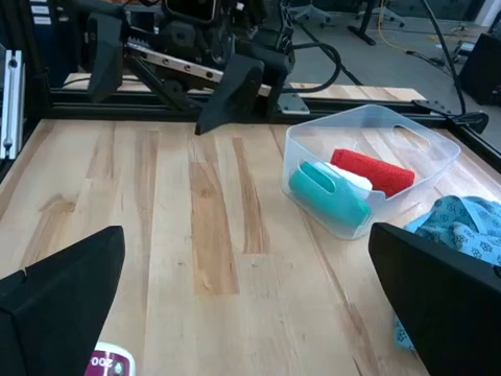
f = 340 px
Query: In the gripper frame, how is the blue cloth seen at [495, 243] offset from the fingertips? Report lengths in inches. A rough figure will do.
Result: 8 inches to the right, 3 inches down, 6 inches forward
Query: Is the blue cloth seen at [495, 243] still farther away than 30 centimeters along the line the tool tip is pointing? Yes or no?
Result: no
